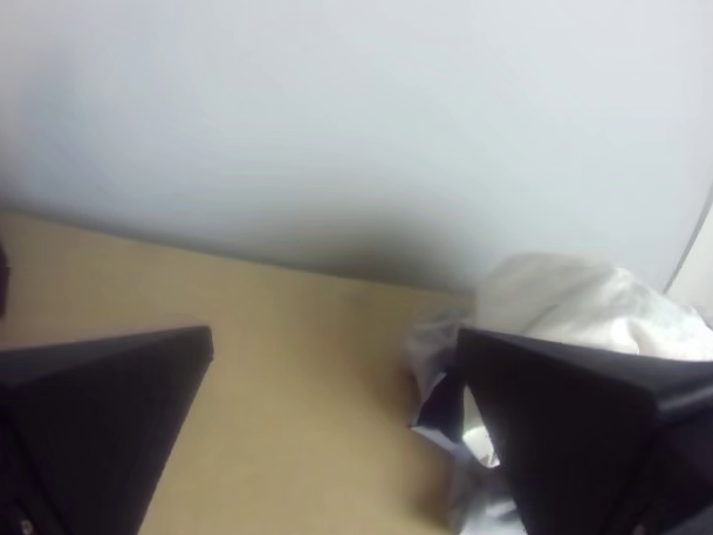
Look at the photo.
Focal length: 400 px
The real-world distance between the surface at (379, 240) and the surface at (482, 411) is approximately 53.7 centimetres.
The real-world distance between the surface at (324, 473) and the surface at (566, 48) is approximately 56.6 centimetres.
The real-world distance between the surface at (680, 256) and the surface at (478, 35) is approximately 57.7 centimetres.
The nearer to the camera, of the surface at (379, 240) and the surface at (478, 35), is the surface at (478, 35).
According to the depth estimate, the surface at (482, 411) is 9.6 centimetres from the camera.
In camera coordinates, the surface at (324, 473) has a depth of 30.5 centimetres.
